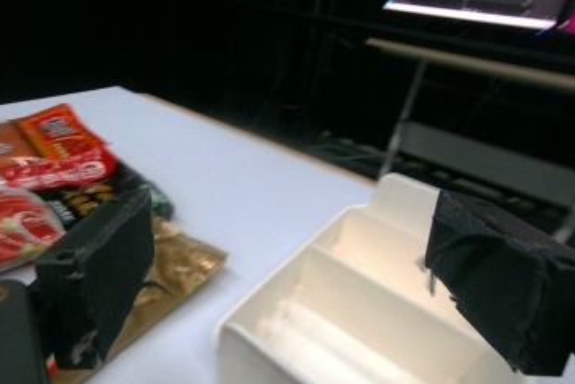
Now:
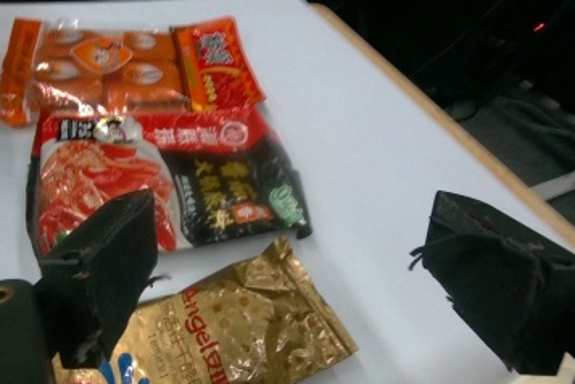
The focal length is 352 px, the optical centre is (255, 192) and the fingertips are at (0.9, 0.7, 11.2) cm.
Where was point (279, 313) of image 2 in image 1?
[163, 251]
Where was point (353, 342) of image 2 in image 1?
[224, 252]
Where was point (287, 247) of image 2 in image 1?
[158, 219]
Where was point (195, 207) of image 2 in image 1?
[73, 215]
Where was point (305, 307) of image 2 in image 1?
[183, 245]
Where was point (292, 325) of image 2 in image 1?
[176, 257]
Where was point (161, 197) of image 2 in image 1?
[39, 213]
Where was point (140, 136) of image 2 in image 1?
[5, 184]
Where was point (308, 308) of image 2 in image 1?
[186, 245]
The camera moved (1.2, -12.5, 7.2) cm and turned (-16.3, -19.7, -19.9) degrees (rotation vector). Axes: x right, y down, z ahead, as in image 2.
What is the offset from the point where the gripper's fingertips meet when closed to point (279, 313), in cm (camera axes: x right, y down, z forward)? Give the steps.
Match in image 1: (163, 251)
Lens distortion: small
With the camera's turn undone = (163, 251) rotated by (16.3, 19.7, 19.9) degrees = (288, 138)
Disparity in y = 138 − 313 = -175 px
Pixels from centre = 138 − 192 = -54 px
Depth = (focal length × move down − pixels from centre × move ahead) ÷ disparity = (352 × (-12.5) − (-54) × 7.2) ÷ (-175) = (-4400 − (-388.8)) ÷ (-175) = -4011.2 ÷ (-175) = 22.9 cm
Right of the camera = (x − centre x) × depth ÷ focal length = (279 − 255) × 22.9 ÷ 352 = 1.6 cm
Down from the camera = (y − centre y) × depth ÷ focal length = (313 − 192) × 22.9 ÷ 352 = 7.9 cm
From the fingertips = (right, down, depth) − fingertips = (1.6, 7.9, 22.9) − (0.9, 0.7, 11.2) = (0.7, 7.2, 11.7) cm
Between the fingers? no
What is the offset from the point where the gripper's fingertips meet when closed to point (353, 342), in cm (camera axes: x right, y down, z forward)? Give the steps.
Match in image 1: (224, 252)
Lens distortion: small
With the camera's turn undone = (224, 252) rotated by (16.3, 19.7, 19.9) degrees = (344, 159)
Disparity in y = 159 − 342 = -183 px
Pixels from centre = 159 − 192 = -33 px
Depth = (focal length × move down − pixels from centre × move ahead) ÷ disparity = (352 × (-12.5) − (-33) × 7.2) ÷ (-183) = (-4400 − (-237.6)) ÷ (-183) = -4162.4 ÷ (-183) = 22.7 cm
Right of the camera = (x − centre x) × depth ÷ focal length = (353 − 255) × 22.7 ÷ 352 = 6.3 cm
Down from the camera = (y − centre y) × depth ÷ focal length = (342 − 192) × 22.7 ÷ 352 = 9.7 cm
From the fingertips = (right, down, depth) − fingertips = (6.3, 9.7, 22.7) − (0.9, 0.7, 11.2) = (5.4, 9.0, 11.5) cm
Between the fingers? no
